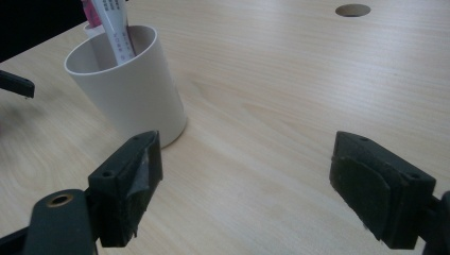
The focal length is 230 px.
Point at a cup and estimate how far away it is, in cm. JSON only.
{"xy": [130, 88], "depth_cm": 18.7}
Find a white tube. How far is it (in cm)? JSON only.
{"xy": [111, 11], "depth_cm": 17.8}
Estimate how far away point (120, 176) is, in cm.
6.5
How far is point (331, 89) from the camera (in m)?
0.249
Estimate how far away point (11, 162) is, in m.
0.266
